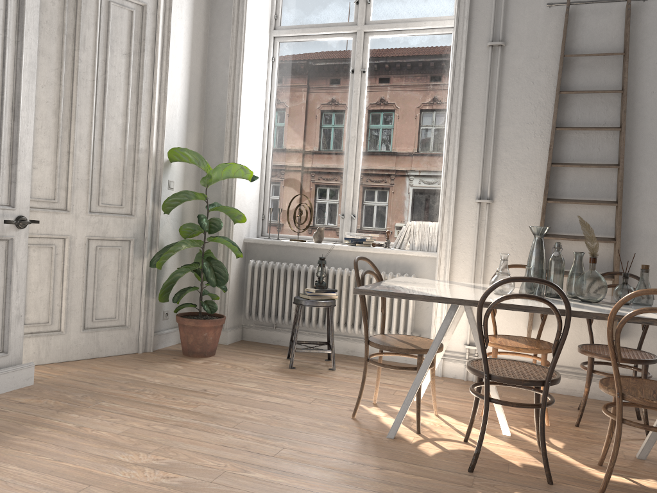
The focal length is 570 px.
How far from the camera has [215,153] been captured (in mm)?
5029

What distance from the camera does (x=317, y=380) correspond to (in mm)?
4002

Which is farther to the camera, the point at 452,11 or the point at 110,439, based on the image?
the point at 452,11

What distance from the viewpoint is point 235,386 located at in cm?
374

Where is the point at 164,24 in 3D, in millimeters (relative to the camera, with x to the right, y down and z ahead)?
(-1275, -1768, 4426)

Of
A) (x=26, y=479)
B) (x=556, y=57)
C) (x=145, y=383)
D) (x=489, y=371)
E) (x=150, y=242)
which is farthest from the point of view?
(x=150, y=242)

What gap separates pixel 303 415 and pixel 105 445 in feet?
3.56

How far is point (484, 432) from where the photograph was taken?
261 centimetres

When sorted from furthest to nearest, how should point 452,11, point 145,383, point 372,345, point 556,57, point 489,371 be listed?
point 452,11 → point 556,57 → point 145,383 → point 372,345 → point 489,371

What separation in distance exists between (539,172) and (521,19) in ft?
3.70

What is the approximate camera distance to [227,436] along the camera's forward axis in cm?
285

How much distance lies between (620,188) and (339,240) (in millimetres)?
2314

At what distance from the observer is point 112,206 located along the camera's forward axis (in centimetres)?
423

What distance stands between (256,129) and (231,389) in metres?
2.57

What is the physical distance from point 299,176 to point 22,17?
8.56ft

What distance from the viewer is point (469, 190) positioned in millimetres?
4303

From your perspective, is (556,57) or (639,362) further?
(556,57)

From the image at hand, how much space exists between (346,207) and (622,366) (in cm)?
254

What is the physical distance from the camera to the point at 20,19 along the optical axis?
10.7ft

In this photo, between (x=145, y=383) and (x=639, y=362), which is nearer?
(x=639, y=362)

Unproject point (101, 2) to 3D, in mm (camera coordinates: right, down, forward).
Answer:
(-1626, -1776, 4068)

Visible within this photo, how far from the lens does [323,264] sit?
445 centimetres

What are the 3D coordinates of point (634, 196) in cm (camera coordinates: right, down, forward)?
(211, -38, 394)
